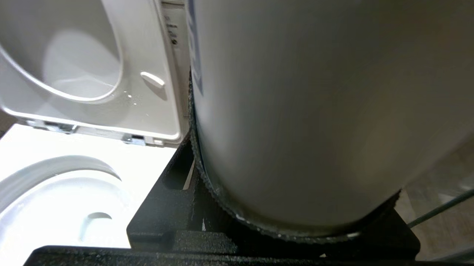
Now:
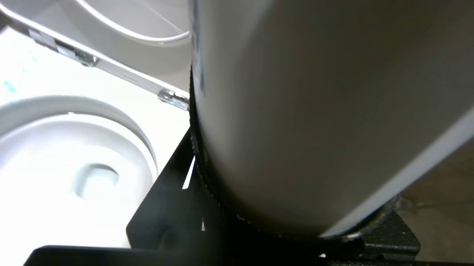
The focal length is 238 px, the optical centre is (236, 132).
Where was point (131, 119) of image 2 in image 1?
[103, 162]
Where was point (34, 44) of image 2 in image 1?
[30, 129]
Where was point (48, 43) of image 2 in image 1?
[40, 125]
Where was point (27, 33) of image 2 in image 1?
[26, 123]
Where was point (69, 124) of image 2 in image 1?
[63, 181]
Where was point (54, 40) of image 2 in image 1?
[44, 122]
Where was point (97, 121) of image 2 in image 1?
[84, 173]
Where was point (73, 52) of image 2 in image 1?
[57, 127]
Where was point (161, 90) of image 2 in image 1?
[123, 135]
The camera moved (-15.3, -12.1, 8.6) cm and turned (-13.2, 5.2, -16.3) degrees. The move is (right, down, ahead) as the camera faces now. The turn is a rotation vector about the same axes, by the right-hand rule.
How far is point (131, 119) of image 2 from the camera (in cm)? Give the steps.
In image 1: (103, 162)
Lens distortion: small
Without the rotation = (103, 162) rotated by (13.2, -5.2, 16.3) degrees = (75, 63)
Shift in x = 75 - 131 = -56 px
Pixels from centre = 75 - 236 = -161 px
Depth = (focal length × move right - pixels from centre × move ahead) / shift = (238 × (-15.3) - (-161) × 8.6) / (-56) = (-3641.4 - (-1384.6)) / (-56) = -2256.8 / (-56) = 40.3 cm
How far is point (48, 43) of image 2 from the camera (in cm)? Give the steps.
In image 1: (40, 125)
Lens distortion: small
Without the rotation = (40, 125) rotated by (13.2, -5.2, 16.3) degrees = (6, -2)
Shift in y = -2 - 43 = -45 px
Pixels from centre = -2 - 132 = -134 px
Depth = (focal length × move down - pixels from centre × move ahead) / shift = (238 × (-12.1) - (-134) × 8.6) / (-45) = (-2879.8 - (-1152.4)) / (-45) = -1727.4 / (-45) = 38.4 cm
